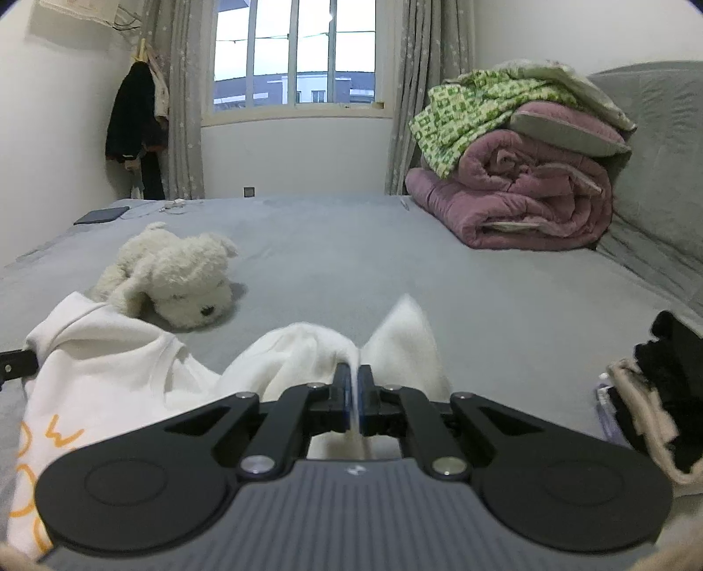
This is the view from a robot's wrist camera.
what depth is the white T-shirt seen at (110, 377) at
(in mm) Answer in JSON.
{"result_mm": 185}
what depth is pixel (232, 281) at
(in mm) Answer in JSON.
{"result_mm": 532}
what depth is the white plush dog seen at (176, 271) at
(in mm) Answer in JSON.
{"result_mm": 367}
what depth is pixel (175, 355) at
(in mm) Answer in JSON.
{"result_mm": 215}
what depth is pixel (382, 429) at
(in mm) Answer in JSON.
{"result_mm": 91}
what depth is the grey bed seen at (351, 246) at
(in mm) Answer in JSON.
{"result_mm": 701}
